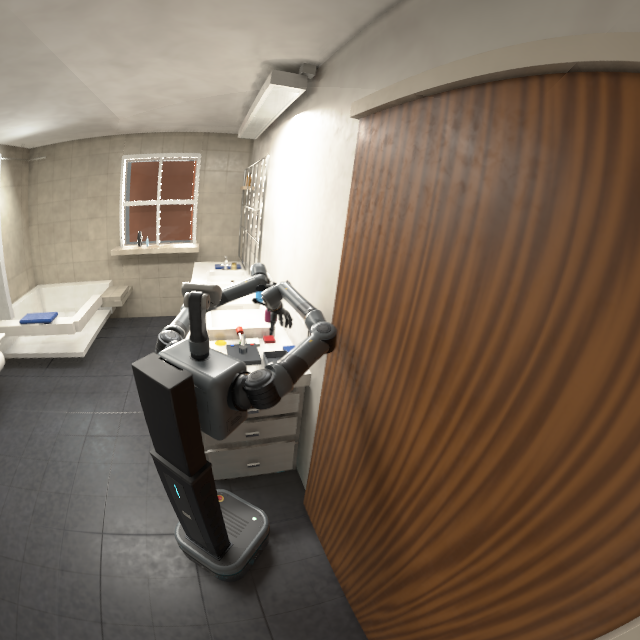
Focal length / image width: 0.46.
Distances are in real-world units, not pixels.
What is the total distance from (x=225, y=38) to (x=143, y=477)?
2.71 meters

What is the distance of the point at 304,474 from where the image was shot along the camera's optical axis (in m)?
1.81

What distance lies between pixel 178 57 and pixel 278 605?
120.59 inches

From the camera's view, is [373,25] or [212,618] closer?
[373,25]

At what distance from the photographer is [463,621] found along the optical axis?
425mm

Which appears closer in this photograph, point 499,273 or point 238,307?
point 499,273

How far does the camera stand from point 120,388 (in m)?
2.41

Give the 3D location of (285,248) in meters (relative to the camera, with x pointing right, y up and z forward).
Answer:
(-0.238, 0.493, 1.995)

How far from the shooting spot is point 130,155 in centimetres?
288.3

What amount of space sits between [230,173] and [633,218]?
163.63 inches

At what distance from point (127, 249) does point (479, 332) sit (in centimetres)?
400.2

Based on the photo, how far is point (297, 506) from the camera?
66.08 inches

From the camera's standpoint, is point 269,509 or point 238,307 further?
point 238,307

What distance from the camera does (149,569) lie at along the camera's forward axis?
103.8 centimetres

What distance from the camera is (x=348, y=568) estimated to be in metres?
1.08

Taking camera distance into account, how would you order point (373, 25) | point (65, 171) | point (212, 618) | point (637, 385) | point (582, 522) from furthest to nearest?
point (65, 171), point (212, 618), point (373, 25), point (582, 522), point (637, 385)

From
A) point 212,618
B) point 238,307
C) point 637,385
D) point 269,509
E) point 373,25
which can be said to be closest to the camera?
point 637,385

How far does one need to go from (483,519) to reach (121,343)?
154.03 inches

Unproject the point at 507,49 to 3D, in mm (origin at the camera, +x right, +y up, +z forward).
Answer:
(348, 502, 303)

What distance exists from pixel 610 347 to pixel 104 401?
318.0 cm

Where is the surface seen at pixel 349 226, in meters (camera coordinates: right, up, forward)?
(0.105, 0.332, 1.014)

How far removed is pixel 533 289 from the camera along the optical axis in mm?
406

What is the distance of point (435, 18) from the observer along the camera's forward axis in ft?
1.64
